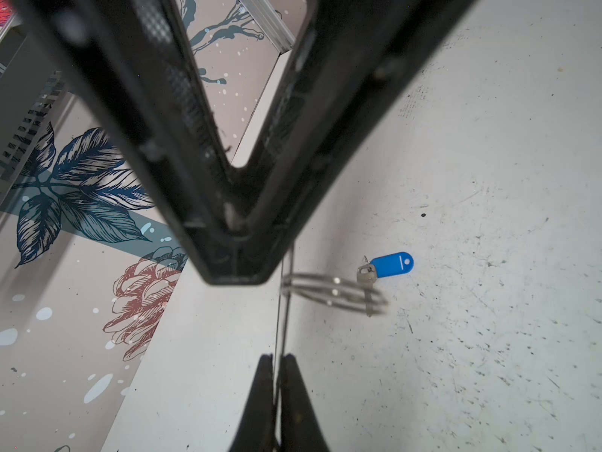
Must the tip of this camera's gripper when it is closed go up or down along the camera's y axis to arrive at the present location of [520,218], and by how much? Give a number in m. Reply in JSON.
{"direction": "up", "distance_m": 0.055}

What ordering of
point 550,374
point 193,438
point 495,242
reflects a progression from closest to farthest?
point 550,374, point 495,242, point 193,438

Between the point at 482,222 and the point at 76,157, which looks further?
the point at 76,157

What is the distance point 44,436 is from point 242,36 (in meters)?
0.957

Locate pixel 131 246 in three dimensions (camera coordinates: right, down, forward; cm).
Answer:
(-38.5, 4.3, 54.0)

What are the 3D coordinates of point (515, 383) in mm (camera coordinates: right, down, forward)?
(157, 109, 209)

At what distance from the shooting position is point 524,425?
0.653 feet

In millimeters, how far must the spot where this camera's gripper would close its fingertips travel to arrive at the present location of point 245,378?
310

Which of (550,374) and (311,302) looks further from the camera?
(311,302)

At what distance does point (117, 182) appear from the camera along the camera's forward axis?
504 millimetres

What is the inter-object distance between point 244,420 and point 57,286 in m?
0.614

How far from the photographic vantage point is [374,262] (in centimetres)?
30.5

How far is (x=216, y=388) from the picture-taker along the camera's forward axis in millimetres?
383

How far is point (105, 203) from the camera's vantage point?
0.496 metres

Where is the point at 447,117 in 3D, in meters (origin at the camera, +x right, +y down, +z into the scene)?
(0.174, -0.122, 0.323)

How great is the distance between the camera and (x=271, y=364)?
93 millimetres

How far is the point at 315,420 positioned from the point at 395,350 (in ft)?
0.728

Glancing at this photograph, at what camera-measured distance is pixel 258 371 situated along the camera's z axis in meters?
0.085

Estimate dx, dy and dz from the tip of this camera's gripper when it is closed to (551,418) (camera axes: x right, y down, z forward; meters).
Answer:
(0.178, 0.073, 0.099)

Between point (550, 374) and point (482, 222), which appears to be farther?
point (482, 222)

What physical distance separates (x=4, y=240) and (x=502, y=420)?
706mm

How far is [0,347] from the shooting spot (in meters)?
0.411

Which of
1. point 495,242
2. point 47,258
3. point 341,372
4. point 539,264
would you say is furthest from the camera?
point 47,258

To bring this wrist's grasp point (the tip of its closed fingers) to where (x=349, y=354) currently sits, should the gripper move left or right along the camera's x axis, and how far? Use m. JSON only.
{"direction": "right", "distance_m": 0.062}

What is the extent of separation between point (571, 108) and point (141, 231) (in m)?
0.687

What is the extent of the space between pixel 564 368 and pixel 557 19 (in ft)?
1.047

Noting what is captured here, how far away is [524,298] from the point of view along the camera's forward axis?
224 millimetres
